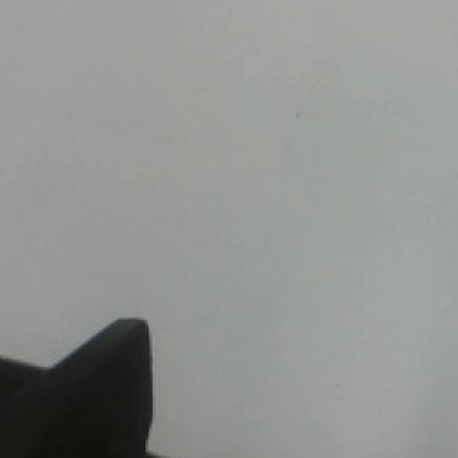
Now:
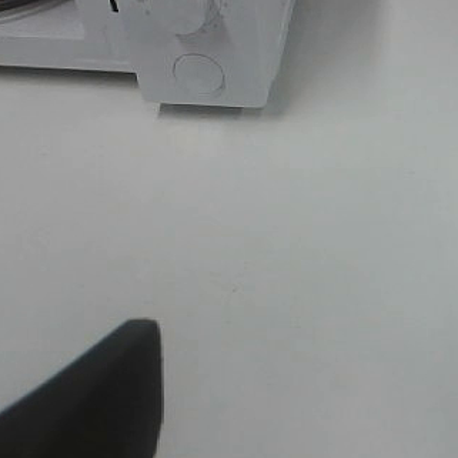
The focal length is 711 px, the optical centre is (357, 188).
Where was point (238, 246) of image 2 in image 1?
[308, 63]
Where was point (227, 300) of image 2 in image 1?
[290, 122]
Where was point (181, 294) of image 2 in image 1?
[244, 108]
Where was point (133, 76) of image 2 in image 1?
out of view
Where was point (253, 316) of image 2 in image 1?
[315, 143]
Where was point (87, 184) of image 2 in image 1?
out of view
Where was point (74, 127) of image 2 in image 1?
out of view
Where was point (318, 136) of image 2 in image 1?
out of view
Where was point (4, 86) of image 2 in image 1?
out of view
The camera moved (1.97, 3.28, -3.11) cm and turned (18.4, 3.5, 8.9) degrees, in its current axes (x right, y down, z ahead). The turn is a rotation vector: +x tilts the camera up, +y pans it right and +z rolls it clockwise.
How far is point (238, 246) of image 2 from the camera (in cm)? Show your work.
Same point in image 1: (308, 63)
Lens distortion: small
Corrected for the turn = (308, 63) rotated by (-18.4, -3.5, -8.9) degrees = (263, 305)
Shift in y = 305 − 246 = 59 px
Pixels from centre = 305 − 188 = 117 px
Depth = (focal length × move down − pixels from centre × move ahead) / shift = (711 × 3.28 − 117 × (-3.11)) / 59 = (2332.08 − (-363.87)) / 59 = 2695.95 / 59 = 45.7 cm
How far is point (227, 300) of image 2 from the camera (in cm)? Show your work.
Same point in image 1: (290, 122)
Lens distortion: small
Corrected for the turn = (290, 122) rotated by (-18.4, -3.5, -8.9) degrees = (252, 368)
Shift in y = 368 − 300 = 68 px
Pixels from centre = 368 − 188 = 180 px
Depth = (focal length × move down − pixels from centre × move ahead) / shift = (711 × 3.28 − 180 × (-3.11)) / 68 = (2332.08 − (-559.8)) / 68 = 2891.88 / 68 = 42.5 cm
